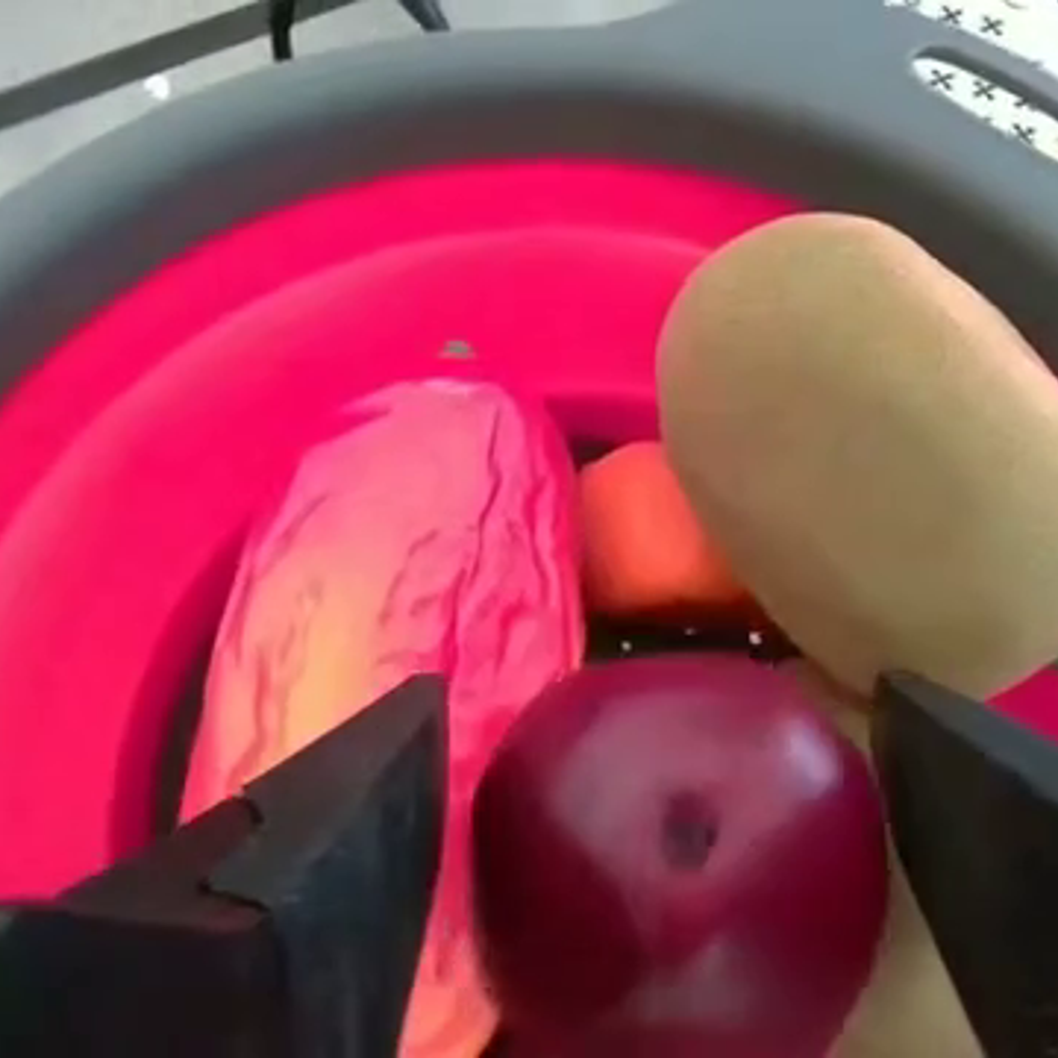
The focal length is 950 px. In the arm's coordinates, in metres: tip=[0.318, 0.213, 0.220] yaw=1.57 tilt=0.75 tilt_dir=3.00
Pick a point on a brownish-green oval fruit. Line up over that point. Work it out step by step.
Brownish-green oval fruit: pixel (897, 468)
Where the gripper would land: (656, 703)
Offset right in the image ~ 0.027 m
Offset up in the image ~ 0.026 m
Image right, in the arm's axes = (cos(yaw), sin(yaw)) = (cos(1.57), sin(1.57)) = (0.001, 1.000)
Image up, in the arm's axes = (-sin(yaw), cos(yaw)) = (-1.000, 0.001)
Move = offset right * image right + offset up * image up = 0.027 * (0.001, 1.000) + 0.026 * (-1.000, 0.001) = (-0.026, 0.027) m
Goal = tip + move = (0.318, 0.213) + (-0.026, 0.027) = (0.292, 0.240) m
Distance to move = sqrt((-0.026)**2 + 0.027**2) = 0.037 m
Already lined up (within 0.02 m)? 0.037 >= 0.02, so no
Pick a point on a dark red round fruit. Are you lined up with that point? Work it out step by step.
Dark red round fruit: pixel (683, 850)
Where the gripper would land: (656, 703)
Offset right in the image ~ -0.001 m
Offset up in the image ~ -0.018 m
Image right, in the arm's axes = (cos(yaw), sin(yaw)) = (cos(1.57), sin(1.57)) = (0.001, 1.000)
Image up, in the arm's axes = (-sin(yaw), cos(yaw)) = (-1.000, 0.001)
Move = offset right * image right + offset up * image up = -0.001 * (0.001, 1.000) + (-0.018) * (-1.000, 0.001) = (0.018, -0.001) m
Goal = tip + move = (0.318, 0.213) + (0.018, -0.001) = (0.336, 0.212) m
Distance to move = sqrt(0.018**2 + (-0.001)**2) = 0.018 m
Lined up (within 0.02 m)? 0.018 < 0.02, so yes
